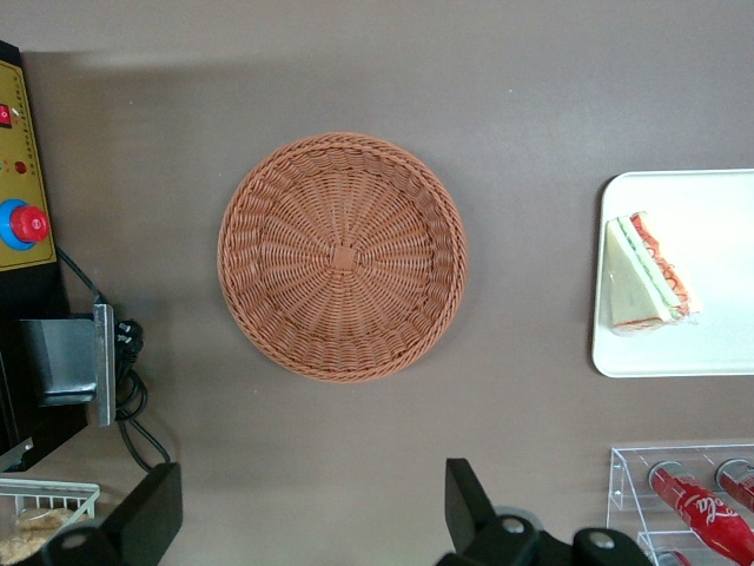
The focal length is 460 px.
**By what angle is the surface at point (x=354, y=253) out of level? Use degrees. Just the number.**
1

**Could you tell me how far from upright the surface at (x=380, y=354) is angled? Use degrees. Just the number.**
42

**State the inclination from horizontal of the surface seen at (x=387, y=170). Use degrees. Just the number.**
58

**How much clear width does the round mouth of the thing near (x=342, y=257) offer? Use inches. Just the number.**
10.8

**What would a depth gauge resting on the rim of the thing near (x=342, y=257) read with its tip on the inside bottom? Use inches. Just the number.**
1.7

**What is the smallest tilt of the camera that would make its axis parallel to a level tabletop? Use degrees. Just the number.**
80

